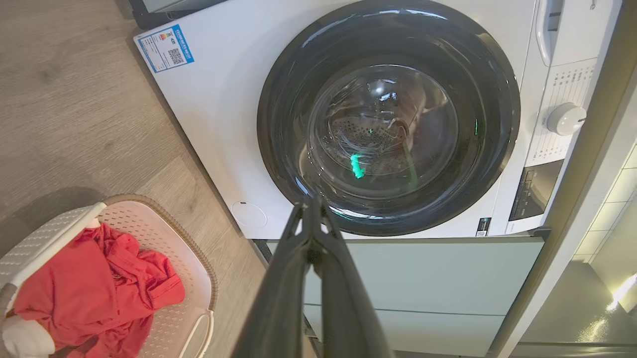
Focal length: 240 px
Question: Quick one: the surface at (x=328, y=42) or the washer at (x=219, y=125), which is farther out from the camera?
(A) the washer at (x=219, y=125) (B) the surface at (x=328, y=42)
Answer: A

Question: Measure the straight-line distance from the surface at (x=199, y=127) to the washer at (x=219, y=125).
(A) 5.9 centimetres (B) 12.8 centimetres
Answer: A

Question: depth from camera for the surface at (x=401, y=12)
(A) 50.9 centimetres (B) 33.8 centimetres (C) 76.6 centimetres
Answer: B

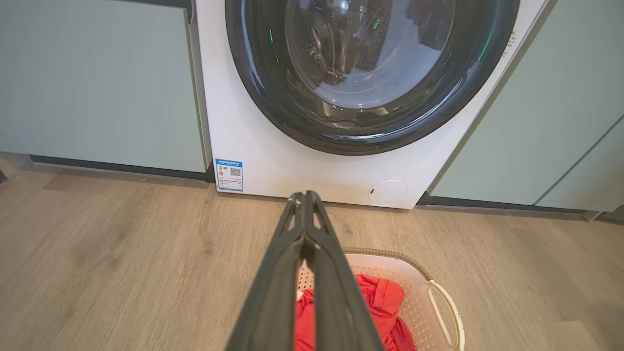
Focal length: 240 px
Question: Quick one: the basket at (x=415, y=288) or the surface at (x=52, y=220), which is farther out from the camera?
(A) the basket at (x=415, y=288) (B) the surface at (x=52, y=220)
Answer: B

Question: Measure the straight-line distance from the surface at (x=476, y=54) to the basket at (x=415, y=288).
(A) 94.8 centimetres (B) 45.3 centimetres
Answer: B

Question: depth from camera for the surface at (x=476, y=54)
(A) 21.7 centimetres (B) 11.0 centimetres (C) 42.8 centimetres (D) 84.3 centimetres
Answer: C

